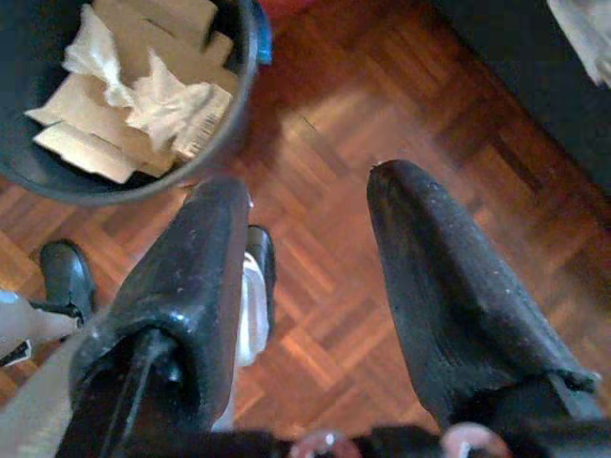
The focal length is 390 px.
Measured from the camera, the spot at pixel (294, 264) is 649 mm away.
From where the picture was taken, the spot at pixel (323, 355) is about 655 mm away.
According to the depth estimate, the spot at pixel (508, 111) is 639 mm from the camera.
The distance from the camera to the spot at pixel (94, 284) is 646 mm.
